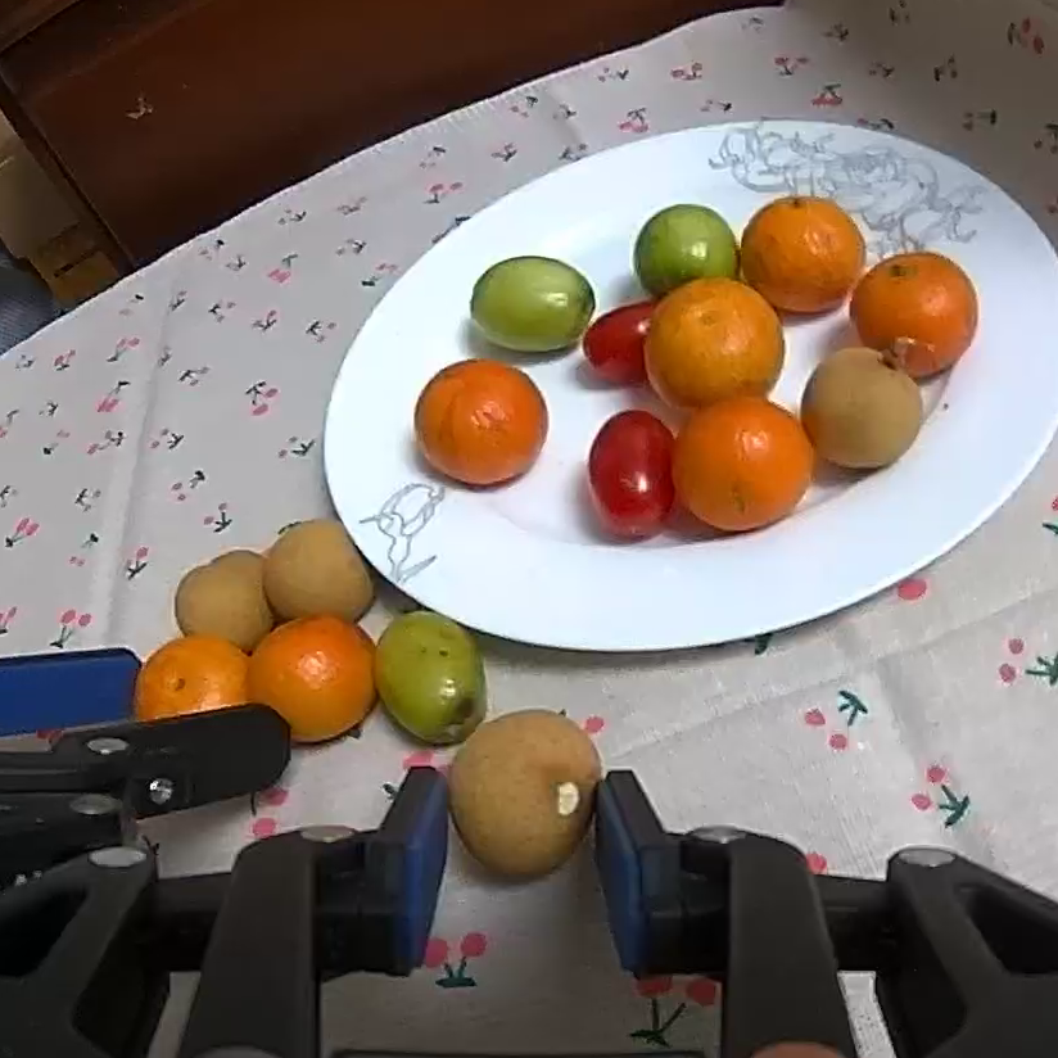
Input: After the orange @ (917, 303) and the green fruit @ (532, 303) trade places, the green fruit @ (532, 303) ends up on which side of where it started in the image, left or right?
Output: Right
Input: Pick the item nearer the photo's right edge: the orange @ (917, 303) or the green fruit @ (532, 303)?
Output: The orange
